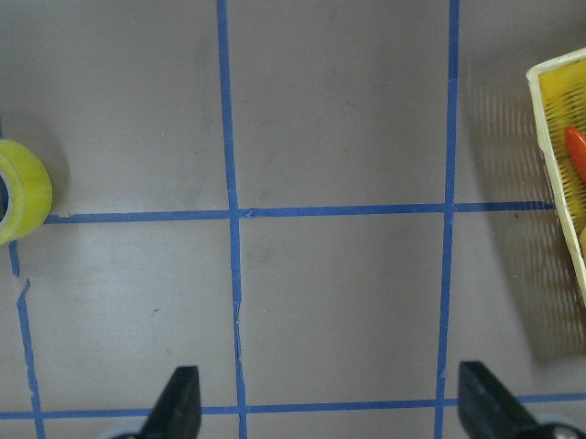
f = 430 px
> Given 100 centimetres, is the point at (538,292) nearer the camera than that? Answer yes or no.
yes
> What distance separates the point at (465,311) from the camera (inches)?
Close to 19.5 inches.
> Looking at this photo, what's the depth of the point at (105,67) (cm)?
Roughly 43.8 centimetres.
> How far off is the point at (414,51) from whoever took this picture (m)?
0.442 metres or so.
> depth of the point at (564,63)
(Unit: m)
That's 0.410 metres.
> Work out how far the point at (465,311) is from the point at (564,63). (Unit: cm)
~27.9 centimetres
